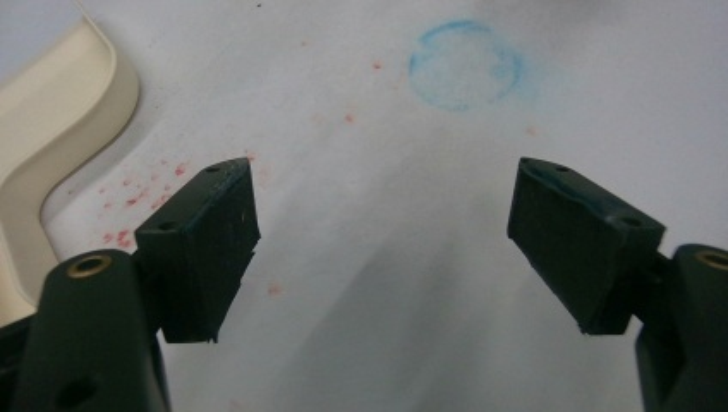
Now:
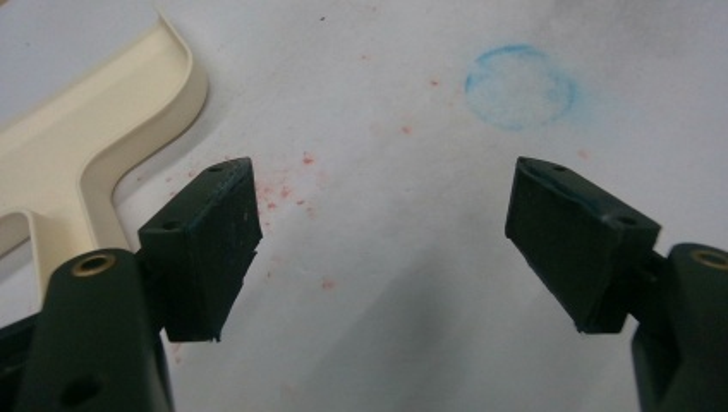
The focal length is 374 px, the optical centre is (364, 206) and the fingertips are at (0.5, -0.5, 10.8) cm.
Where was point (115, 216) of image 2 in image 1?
[44, 236]
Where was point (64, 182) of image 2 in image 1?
out of view
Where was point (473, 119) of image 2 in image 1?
[418, 102]
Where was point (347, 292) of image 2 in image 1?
[295, 296]
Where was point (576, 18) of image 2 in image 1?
out of view
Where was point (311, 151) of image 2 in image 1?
[252, 149]
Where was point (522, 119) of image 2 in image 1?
[469, 98]
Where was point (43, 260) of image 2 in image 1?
out of view
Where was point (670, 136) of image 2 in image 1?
[617, 106]
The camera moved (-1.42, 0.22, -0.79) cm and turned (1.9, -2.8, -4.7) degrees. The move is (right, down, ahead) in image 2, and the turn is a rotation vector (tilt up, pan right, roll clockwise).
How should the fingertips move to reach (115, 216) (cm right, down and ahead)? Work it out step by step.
In image 1: (44, 236)
Lens distortion: small
With the camera's turn undone = (44, 236) rotated by (-1.9, 2.8, 4.7) degrees = (72, 222)
Parallax in x = 72 − 115 = -43 px
Pixels from centre = 72 − 364 = -292 px
Depth = (focal length × move right − pixels from centre × move ahead) / parallax = (374 × (-1.42) − (-292) × (-0.79)) / (-43) = (-531.08 − 230.68) / (-43) = -761.76 / (-43) = 17.7 cm
Right of the camera = (x − centre x) × depth / focal length = (115 − 364) × 17.7 / 374 = -11.8 cm
Down from the camera = (y − centre y) × depth / focal length = (216 − 206) × 17.7 / 374 = 0.5 cm
Offset = (right, down, depth) − fingertips = (-11.8, 0.5, 17.7) − (0.5, -0.5, 10.8) = (-12.3, 1.0, 6.9) cm
Would closing now pinch that exact spot? no
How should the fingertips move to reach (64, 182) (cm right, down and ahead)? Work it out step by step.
In image 1: out of view, so can't triangulate
Depth by eye ≈ 19.5 cm
Right of the camera ≈ -15.8 cm
Down from the camera ≈ -1.2 cm
Offset = (right, down, depth) − fingertips = (-15.8, -1.2, 19.5) − (0.5, -0.5, 10.8) = (-16.3, -0.7, 8.7) cm
Would closing now pinch that exact spot? no
